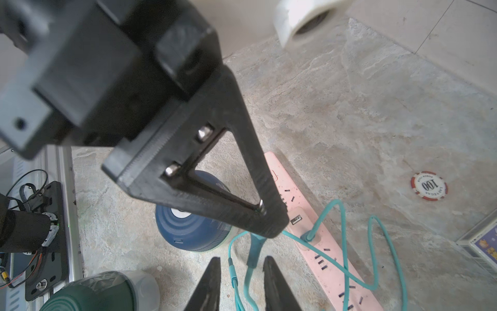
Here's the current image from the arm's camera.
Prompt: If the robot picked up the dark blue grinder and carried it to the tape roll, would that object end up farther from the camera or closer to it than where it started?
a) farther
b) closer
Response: b

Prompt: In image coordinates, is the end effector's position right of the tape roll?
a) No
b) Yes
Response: a

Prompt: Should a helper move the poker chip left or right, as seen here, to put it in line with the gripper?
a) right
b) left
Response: b

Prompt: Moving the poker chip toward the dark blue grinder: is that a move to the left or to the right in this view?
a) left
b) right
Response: a

